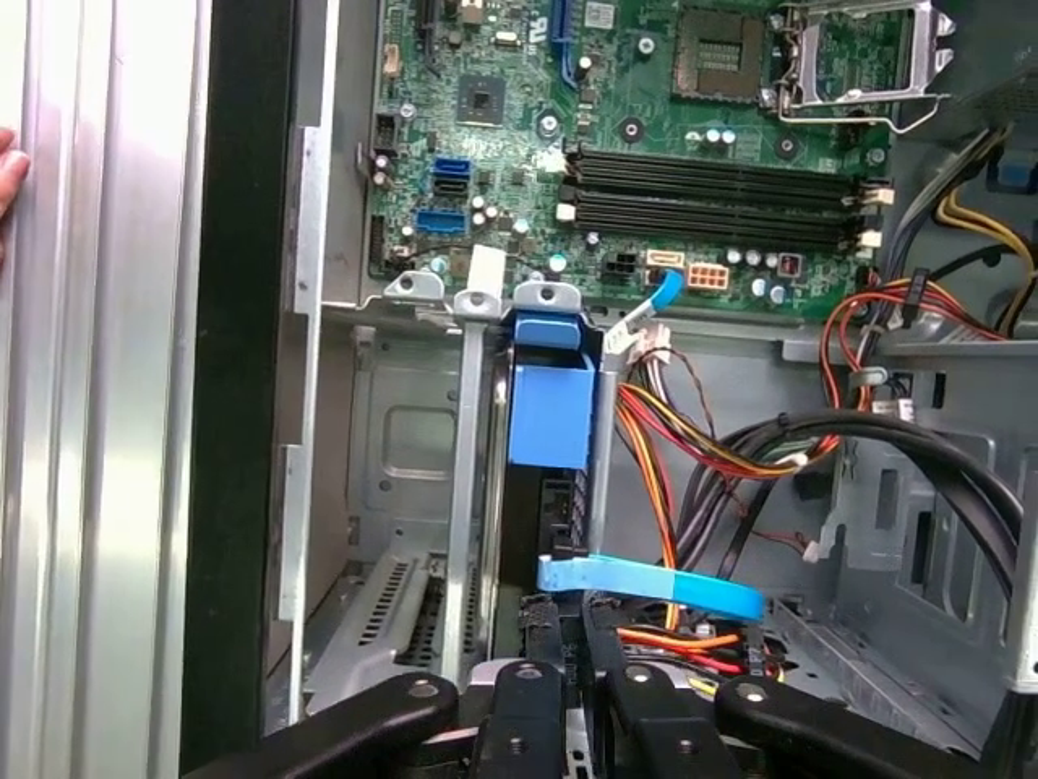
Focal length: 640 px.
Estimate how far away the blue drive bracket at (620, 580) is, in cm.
17.5
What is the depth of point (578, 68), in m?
0.294
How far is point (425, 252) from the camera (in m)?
0.303
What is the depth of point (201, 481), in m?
0.151
